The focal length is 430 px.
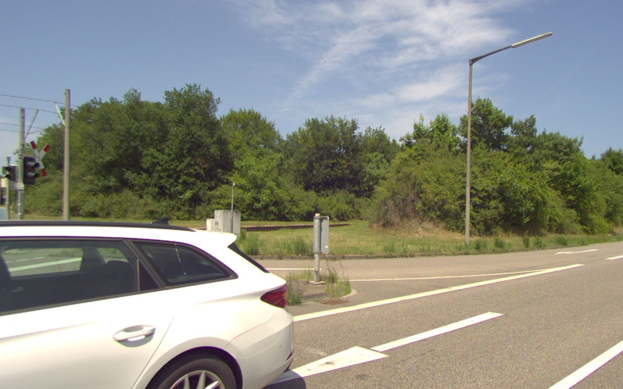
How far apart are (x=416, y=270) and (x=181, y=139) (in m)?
34.1

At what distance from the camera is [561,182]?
35034mm

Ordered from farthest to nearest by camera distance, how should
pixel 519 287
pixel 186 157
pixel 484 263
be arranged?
pixel 186 157 → pixel 484 263 → pixel 519 287

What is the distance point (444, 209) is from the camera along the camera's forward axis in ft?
86.4

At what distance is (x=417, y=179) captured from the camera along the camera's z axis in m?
27.7

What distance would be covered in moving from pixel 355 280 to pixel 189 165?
37.3 meters

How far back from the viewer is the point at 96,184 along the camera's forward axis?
41.3m

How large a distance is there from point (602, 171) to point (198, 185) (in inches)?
1535

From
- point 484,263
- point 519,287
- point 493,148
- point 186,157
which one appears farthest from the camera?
point 186,157

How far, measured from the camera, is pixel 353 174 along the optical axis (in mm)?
57012

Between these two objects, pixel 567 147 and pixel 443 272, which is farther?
pixel 567 147

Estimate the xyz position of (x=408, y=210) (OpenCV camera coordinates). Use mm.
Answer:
(6498, 1041, 28363)

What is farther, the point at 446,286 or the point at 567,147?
the point at 567,147

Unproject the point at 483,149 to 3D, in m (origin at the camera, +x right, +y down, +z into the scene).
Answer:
(13.24, -3.32, 32.84)

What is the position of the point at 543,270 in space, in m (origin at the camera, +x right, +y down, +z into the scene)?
(6.77, 2.15, 12.29)

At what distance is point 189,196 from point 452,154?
932 inches

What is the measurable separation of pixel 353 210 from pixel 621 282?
139ft

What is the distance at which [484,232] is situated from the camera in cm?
2599

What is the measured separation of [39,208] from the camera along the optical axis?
132 feet

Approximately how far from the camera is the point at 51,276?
3.36 metres

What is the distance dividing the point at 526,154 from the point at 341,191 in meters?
24.7

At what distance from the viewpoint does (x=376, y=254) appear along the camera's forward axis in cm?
1624
